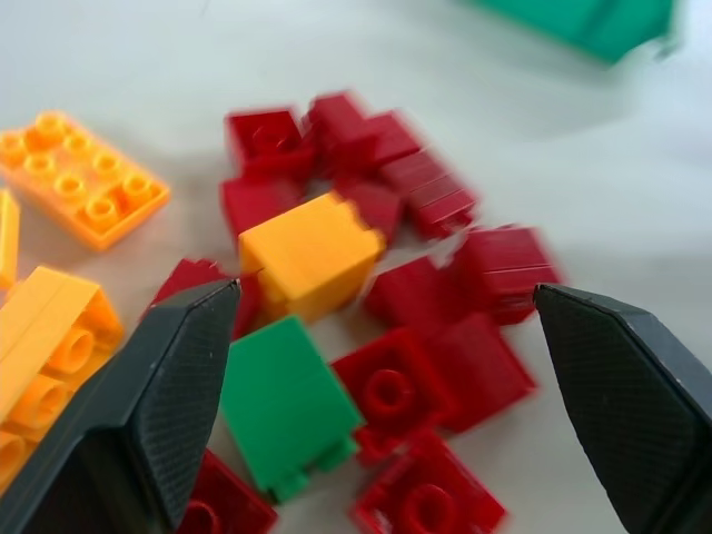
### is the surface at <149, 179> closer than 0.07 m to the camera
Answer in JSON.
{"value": false}

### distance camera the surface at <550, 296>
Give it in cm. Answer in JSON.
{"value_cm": 9.6}

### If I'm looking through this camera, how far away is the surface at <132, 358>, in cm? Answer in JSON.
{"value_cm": 6.4}

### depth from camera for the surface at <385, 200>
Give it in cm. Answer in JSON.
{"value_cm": 18.5}

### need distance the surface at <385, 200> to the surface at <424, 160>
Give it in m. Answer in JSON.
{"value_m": 0.030}

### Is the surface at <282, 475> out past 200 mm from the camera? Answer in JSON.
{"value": false}

